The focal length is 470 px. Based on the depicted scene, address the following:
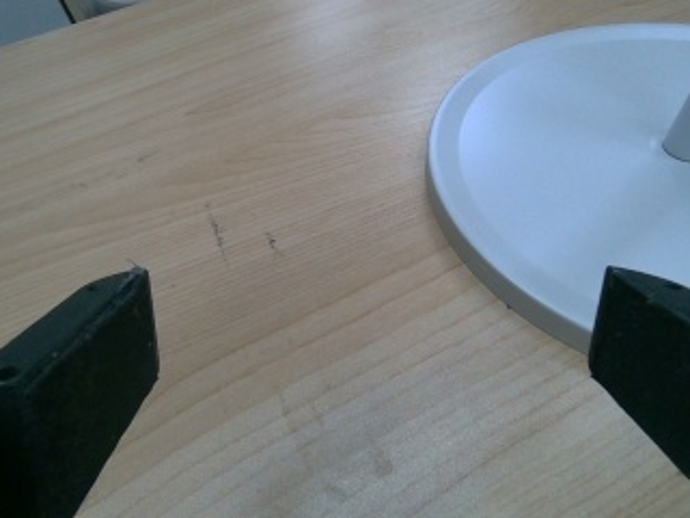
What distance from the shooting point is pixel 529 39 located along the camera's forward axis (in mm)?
285

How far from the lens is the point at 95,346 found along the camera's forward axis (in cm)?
7.2

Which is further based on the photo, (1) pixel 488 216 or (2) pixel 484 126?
(2) pixel 484 126

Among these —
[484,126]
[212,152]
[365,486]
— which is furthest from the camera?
[212,152]

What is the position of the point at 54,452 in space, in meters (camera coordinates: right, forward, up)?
(-0.040, 0.063, -0.027)

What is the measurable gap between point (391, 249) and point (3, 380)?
153 mm

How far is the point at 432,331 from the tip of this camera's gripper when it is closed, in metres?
0.066

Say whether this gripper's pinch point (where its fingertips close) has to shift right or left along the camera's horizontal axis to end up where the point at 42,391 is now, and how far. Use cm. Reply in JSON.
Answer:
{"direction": "left", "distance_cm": 4.4}

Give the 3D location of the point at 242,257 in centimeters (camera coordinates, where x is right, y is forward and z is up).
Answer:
(-4.4, 20.0, 0.0)

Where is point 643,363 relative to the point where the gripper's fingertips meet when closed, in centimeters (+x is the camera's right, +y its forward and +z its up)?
(4.3, -3.9, -0.9)

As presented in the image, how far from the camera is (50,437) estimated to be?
6.2 centimetres

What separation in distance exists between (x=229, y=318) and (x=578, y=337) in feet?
0.410

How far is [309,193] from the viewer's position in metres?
0.221

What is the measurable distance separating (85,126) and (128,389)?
246 millimetres

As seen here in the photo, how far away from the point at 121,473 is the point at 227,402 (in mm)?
40

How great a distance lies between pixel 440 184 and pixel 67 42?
12.52 inches

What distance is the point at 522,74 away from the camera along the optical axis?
24.4cm

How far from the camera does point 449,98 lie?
237mm

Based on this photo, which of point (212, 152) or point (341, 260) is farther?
point (212, 152)

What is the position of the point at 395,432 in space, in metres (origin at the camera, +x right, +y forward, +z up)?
(0.016, 0.150, -0.055)

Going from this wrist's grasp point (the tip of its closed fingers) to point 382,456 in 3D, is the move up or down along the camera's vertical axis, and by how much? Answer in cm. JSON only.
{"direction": "down", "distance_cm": 5.4}

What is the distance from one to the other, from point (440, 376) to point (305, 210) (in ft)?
0.316

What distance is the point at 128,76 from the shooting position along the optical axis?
0.302m

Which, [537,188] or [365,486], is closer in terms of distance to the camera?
[365,486]

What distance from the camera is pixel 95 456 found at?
0.239 ft

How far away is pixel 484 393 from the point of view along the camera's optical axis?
0.155 metres

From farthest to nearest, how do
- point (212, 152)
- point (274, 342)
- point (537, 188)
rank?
1. point (212, 152)
2. point (537, 188)
3. point (274, 342)
